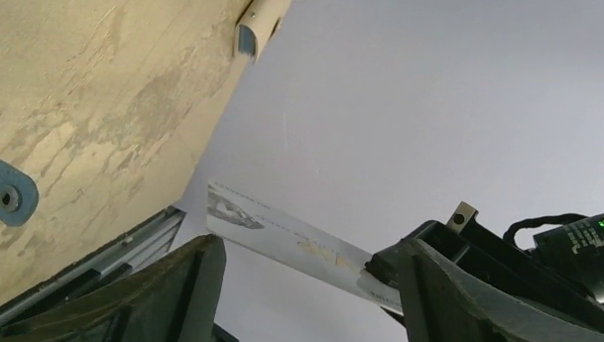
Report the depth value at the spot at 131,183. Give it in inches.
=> 16.2in
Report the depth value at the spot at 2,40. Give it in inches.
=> 7.0in
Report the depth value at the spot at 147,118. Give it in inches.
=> 14.4in
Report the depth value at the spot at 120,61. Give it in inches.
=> 10.9in
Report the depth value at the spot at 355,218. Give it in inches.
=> 27.6in
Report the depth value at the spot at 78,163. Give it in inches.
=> 11.4in
